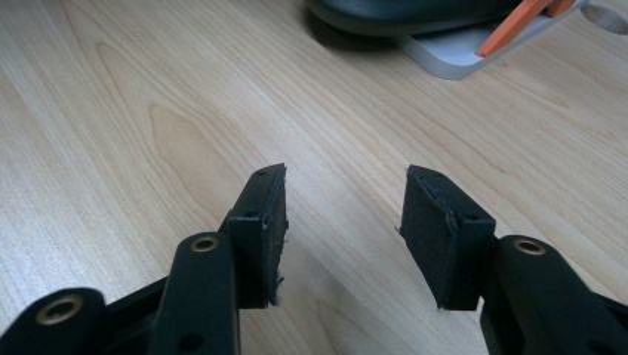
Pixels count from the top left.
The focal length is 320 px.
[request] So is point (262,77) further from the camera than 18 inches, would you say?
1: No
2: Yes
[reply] 1
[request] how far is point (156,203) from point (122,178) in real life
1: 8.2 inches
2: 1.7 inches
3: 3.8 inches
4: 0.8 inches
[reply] 4
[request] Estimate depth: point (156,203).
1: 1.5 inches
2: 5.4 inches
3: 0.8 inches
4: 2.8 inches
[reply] 2
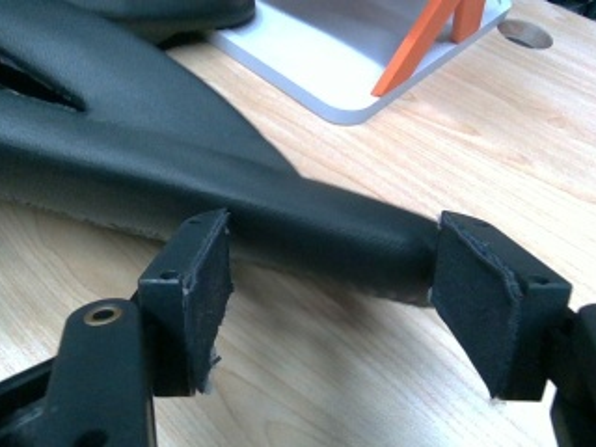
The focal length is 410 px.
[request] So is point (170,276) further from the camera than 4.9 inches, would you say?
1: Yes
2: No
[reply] 2
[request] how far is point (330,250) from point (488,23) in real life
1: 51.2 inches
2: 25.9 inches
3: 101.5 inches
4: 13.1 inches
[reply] 4
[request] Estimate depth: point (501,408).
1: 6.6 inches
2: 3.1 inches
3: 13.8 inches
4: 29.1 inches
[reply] 1
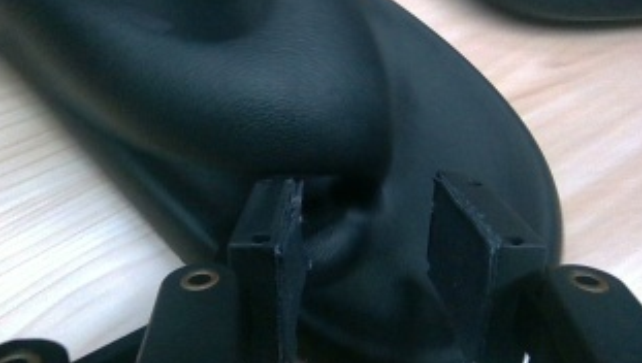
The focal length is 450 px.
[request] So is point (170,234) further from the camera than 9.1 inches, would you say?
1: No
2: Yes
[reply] 1
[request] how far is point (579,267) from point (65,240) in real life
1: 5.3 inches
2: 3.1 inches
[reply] 1
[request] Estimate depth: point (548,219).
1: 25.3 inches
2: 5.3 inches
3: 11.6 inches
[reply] 2
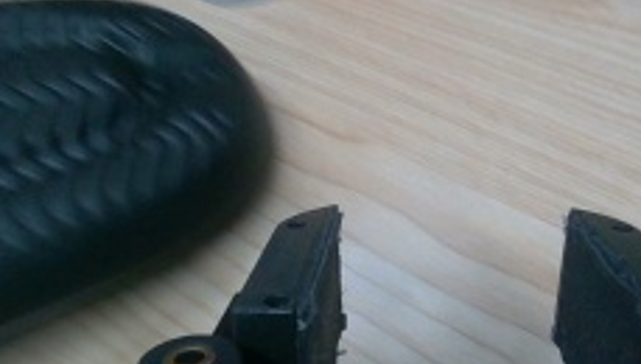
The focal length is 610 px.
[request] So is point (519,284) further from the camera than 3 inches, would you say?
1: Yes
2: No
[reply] 1
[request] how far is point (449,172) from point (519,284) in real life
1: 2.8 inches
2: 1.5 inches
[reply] 2
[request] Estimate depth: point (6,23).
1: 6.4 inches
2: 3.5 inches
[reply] 1
